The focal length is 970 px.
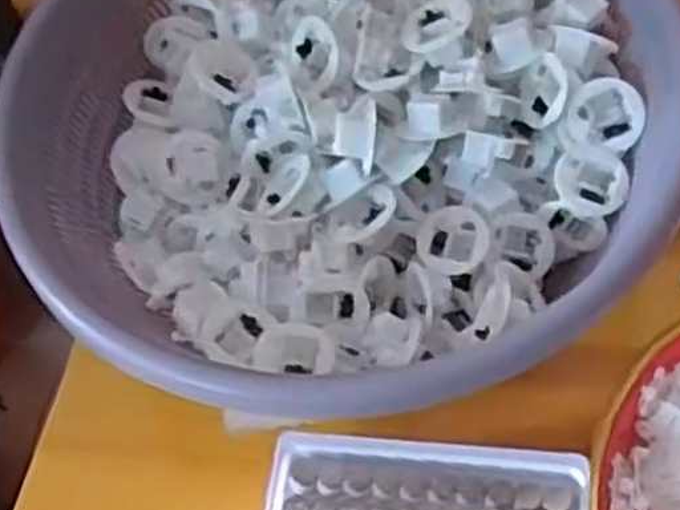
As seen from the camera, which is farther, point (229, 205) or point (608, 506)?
point (229, 205)

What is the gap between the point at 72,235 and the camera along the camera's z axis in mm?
428

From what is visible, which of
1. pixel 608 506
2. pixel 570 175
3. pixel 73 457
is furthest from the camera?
pixel 73 457

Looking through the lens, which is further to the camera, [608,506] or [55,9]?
[55,9]

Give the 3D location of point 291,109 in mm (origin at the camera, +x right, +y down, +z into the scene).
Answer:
(-21, -64, 436)

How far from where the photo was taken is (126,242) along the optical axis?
46.4 cm

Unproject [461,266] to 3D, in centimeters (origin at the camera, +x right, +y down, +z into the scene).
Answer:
(5.5, 0.5, 43.2)

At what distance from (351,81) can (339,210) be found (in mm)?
62

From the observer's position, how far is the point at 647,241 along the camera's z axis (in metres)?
0.357

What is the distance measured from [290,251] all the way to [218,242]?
0.036m

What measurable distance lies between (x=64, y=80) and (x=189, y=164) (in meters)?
0.071

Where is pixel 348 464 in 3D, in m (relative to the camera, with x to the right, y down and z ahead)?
(0.004, 0.087, 0.400)

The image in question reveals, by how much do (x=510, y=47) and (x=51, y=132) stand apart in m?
0.208

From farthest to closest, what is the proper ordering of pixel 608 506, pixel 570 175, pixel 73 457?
pixel 73 457, pixel 570 175, pixel 608 506

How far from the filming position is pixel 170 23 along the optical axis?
49.3 cm

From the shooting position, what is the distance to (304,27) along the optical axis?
1.457ft

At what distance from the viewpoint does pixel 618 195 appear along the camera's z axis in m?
0.419

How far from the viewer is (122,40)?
1.602ft

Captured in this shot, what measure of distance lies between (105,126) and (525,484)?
265 millimetres

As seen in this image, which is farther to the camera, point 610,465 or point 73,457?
point 73,457

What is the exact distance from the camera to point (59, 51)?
0.461 m

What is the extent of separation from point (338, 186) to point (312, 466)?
0.122 meters

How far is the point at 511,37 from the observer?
435mm
